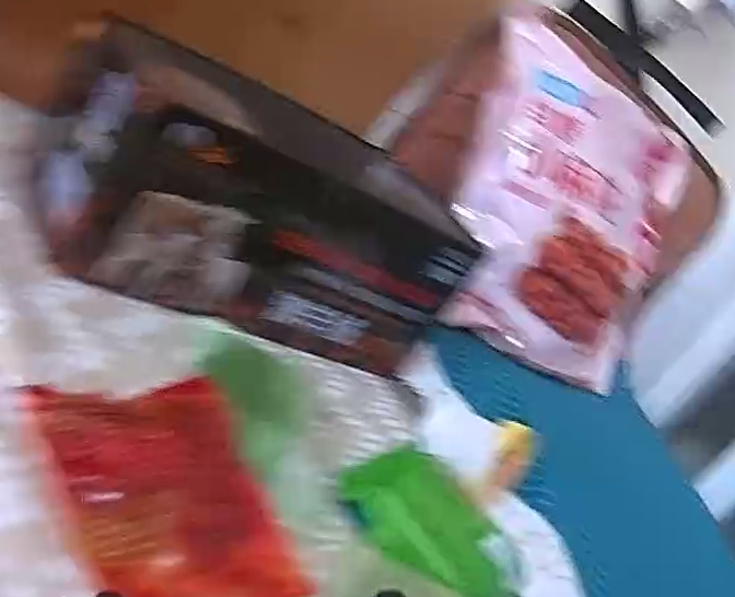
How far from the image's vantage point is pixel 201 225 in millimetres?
314

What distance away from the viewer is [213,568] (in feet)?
0.714

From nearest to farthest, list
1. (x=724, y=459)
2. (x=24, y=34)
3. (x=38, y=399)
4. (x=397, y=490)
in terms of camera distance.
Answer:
1. (x=38, y=399)
2. (x=397, y=490)
3. (x=24, y=34)
4. (x=724, y=459)

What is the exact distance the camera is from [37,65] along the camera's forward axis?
44.2 cm

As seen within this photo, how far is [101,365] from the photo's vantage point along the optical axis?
0.878ft

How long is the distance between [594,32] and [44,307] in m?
0.478

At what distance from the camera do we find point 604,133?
557 mm

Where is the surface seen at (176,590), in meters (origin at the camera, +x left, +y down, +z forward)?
(0.051, 0.078, 0.204)

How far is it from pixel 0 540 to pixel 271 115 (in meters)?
0.268

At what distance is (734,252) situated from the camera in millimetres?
781

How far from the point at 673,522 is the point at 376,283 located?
302 mm

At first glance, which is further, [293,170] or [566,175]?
[566,175]

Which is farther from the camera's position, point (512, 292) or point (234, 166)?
point (512, 292)

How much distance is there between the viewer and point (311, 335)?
14.74 inches

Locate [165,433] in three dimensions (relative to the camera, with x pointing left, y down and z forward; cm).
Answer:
(6.2, 4.1, 24.3)

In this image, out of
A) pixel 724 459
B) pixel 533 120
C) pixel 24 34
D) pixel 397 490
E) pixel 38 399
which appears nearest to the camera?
pixel 38 399

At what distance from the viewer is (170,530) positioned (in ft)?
0.710

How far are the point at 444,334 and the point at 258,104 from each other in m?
0.190

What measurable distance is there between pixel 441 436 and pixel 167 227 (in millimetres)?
163

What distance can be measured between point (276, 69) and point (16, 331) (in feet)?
1.055

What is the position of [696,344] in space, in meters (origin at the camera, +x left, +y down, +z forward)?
(-0.347, 0.039, 0.809)

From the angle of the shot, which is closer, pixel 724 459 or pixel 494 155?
pixel 494 155

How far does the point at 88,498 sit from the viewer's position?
20.8cm
